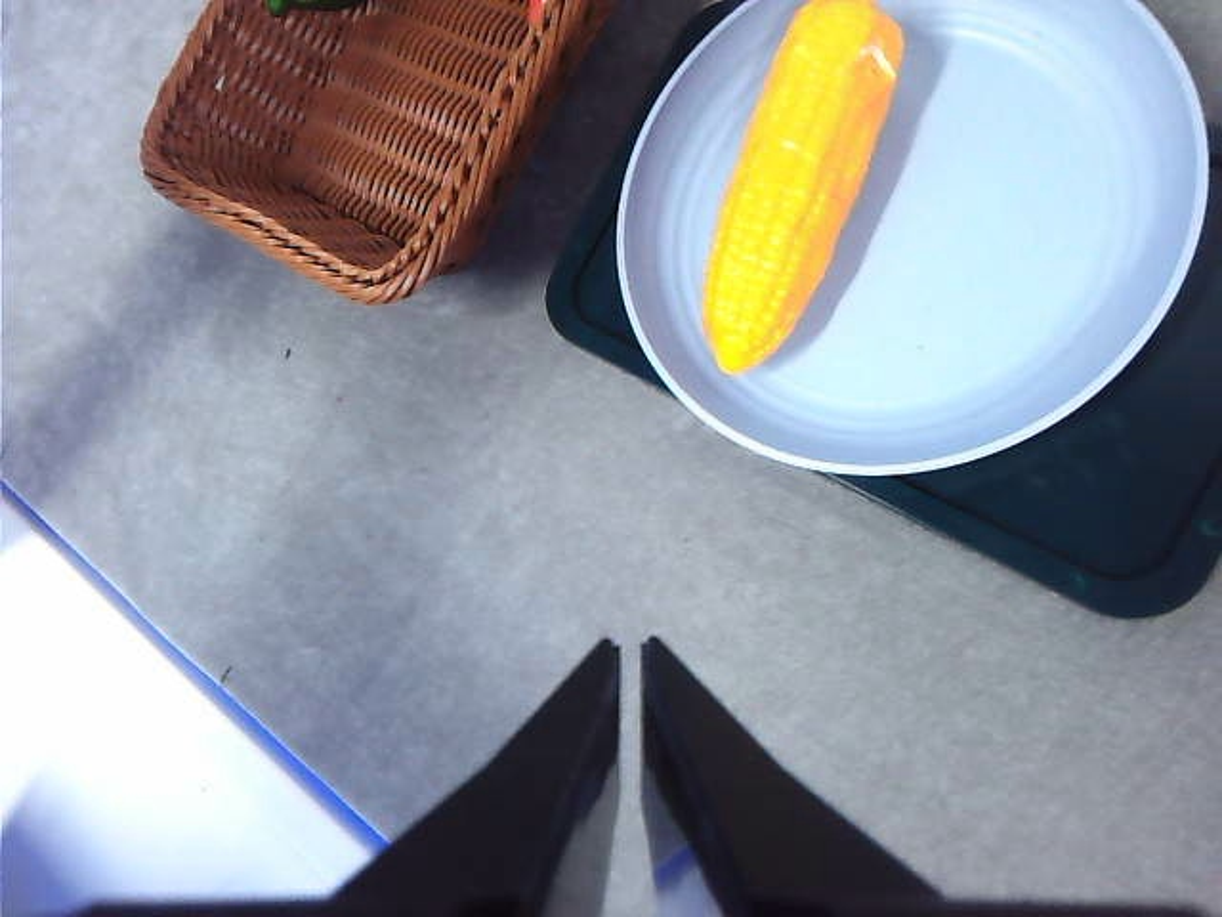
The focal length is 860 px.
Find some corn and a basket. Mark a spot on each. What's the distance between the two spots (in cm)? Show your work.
Corn: at (821, 109), depth: about 29.8 cm
Basket: at (358, 138), depth: about 42.9 cm
Offset in the image plane: about 20.4 cm
Depth offset = 42.9 - 29.8 = 13.1 cm
Straight-line distance = sqrt(offset in the image plane^2 + depth offset^2) = sqrt(20.4^2 + 13.1^2) = 24.2 cm
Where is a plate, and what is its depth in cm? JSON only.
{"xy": [1016, 249], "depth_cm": 30.9}
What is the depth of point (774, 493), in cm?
33.0
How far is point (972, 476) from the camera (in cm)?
30.2
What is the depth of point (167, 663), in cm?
42.2
